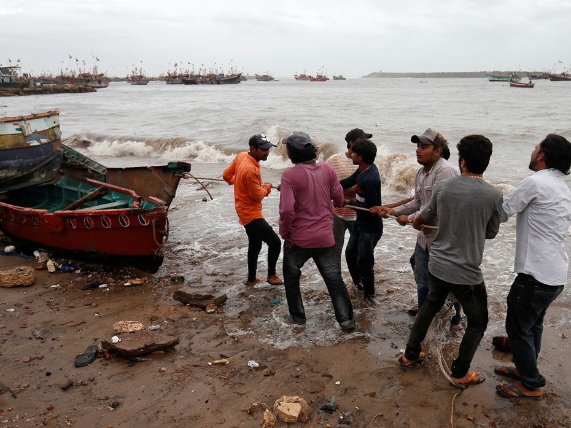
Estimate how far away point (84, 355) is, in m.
3.730
